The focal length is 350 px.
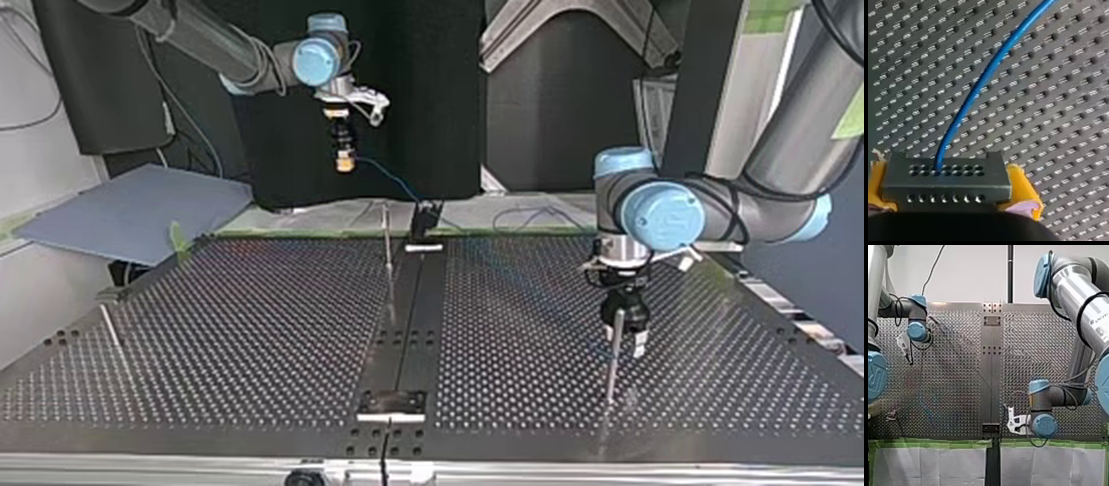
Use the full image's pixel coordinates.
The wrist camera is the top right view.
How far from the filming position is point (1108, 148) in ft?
1.326

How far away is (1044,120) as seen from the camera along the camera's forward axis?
40.1cm

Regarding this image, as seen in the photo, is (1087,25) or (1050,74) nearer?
(1087,25)

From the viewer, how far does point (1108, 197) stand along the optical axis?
42.8cm

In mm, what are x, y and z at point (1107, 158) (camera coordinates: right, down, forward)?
(129, 42, 412)

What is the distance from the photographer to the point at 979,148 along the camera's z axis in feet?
1.397

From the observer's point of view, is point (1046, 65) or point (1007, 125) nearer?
point (1046, 65)

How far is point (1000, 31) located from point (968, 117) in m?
0.106

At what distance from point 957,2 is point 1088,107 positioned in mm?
174

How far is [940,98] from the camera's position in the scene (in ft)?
1.331

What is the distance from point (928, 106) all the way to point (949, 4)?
11.8 centimetres

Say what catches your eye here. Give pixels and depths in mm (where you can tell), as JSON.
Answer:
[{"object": "counter", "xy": [1103, 119], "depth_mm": 395}, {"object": "blue cable", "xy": [983, 85]}]

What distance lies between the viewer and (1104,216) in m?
0.439

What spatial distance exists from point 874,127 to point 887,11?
14.5cm

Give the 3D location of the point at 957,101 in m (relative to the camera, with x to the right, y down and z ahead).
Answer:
(-0.035, -0.022, 0.404)

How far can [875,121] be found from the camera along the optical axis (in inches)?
16.94

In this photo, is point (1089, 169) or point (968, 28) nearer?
point (968, 28)

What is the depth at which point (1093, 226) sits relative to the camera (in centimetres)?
45.1
